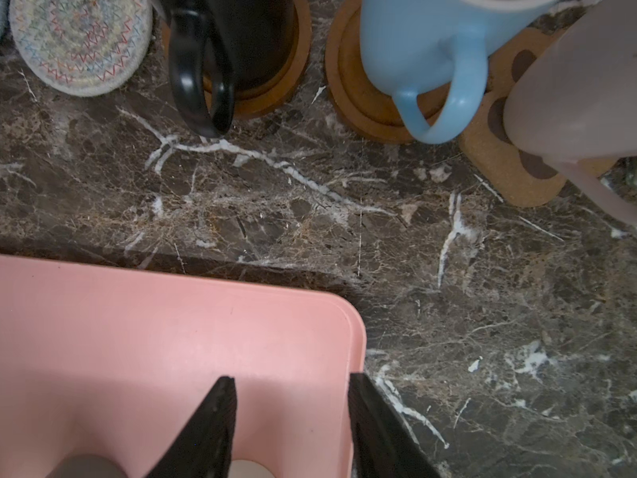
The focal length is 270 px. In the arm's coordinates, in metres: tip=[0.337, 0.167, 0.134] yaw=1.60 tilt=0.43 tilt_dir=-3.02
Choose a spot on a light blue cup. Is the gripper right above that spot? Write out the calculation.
Light blue cup: pixel (427, 50)
Spot straight below the gripper: (296, 299)
Error right in the image ≈ 0.061 m
Error up in the image ≈ 0.127 m
Image right, in the arm's axes = (cos(yaw), sin(yaw)) = (cos(1.60), sin(1.60)) = (-0.029, 1.000)
Image up, in the arm's axes = (-sin(yaw), cos(yaw)) = (-1.000, -0.029)
Move = error right · image right + error up · image up = 0.061 · (-0.029, 1.000) + 0.127 · (-1.000, -0.029) = (-0.129, 0.057) m
New position = tip + move = (0.337, 0.167) + (-0.129, 0.057) = (0.208, 0.224) m
Length of the move = √((-0.129)² + 0.057²) = 0.141 m
Lined up (within 0.02 m)? 0.141 ≥ 0.02, so no
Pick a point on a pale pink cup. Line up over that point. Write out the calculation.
Pale pink cup: pixel (593, 83)
Spot straight below the gripper: (296, 299)
Error right in the image ≈ 0.140 m
Error up in the image ≈ 0.116 m
Image right, in the arm's axes = (cos(yaw), sin(yaw)) = (cos(1.60), sin(1.60)) = (-0.029, 1.000)
Image up, in the arm's axes = (-sin(yaw), cos(yaw)) = (-1.000, -0.029)
Move = error right · image right + error up · image up = 0.140 · (-0.029, 1.000) + 0.116 · (-1.000, -0.029) = (-0.120, 0.137) m
New position = tip + move = (0.337, 0.167) + (-0.120, 0.137) = (0.217, 0.304) m
Length of the move = √((-0.120)² + 0.137²) = 0.182 m
Already lined up (within 0.02 m)? 0.182 ≥ 0.02, so no
